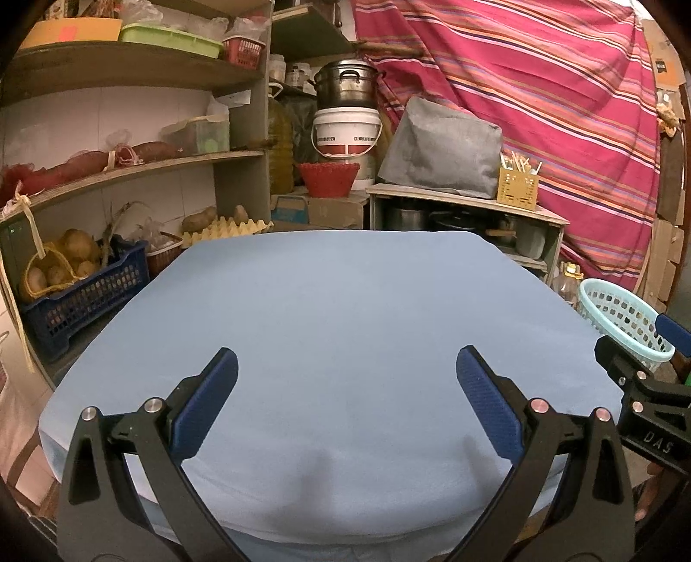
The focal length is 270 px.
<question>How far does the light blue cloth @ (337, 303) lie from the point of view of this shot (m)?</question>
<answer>about 0.352 m</answer>
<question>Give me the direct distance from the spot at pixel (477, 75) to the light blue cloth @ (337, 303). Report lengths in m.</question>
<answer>about 1.235 m</answer>
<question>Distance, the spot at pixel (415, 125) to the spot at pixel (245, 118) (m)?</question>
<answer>about 0.632 m</answer>
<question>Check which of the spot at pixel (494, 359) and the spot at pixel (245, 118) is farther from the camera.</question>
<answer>the spot at pixel (245, 118)</answer>
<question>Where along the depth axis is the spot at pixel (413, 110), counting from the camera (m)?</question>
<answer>about 0.885 m</answer>
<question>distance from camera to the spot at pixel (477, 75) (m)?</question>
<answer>about 0.849 m</answer>
